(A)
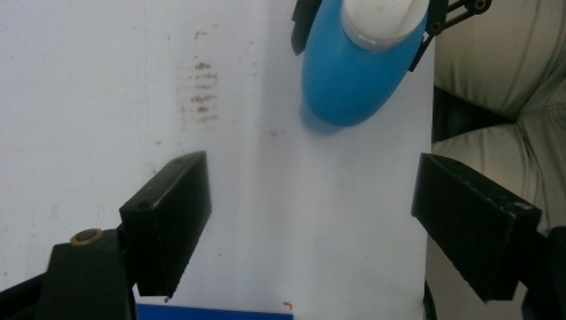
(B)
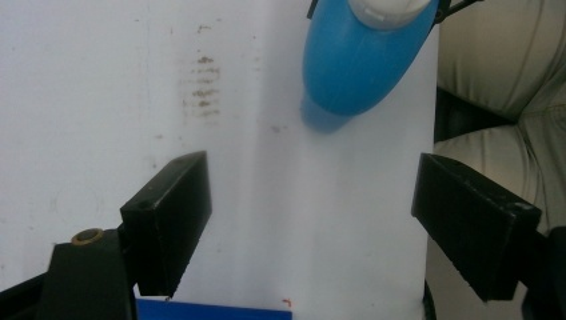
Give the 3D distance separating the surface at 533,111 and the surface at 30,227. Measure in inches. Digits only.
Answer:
26.5
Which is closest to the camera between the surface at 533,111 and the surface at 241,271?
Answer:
surface at 241,271
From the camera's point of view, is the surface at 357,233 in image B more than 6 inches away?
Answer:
yep
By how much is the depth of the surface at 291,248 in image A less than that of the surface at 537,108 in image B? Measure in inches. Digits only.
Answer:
4.1
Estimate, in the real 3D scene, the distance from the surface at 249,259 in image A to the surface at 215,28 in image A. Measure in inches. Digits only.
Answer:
9.7
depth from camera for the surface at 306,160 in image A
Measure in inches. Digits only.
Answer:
11.9
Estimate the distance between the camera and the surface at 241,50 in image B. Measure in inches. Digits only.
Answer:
11.7
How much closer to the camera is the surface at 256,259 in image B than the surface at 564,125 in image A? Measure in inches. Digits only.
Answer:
2.5
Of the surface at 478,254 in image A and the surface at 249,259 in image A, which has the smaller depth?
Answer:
surface at 478,254 in image A
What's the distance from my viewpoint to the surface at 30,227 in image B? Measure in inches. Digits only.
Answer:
12.7
